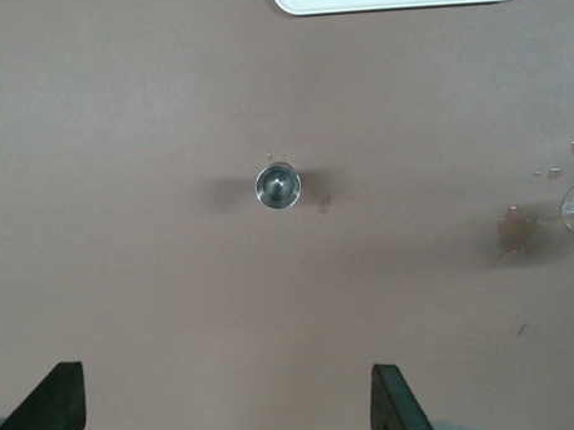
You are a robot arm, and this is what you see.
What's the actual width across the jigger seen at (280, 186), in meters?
About 0.057 m across.
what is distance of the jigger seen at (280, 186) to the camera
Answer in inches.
Its depth is about 24.1 in.
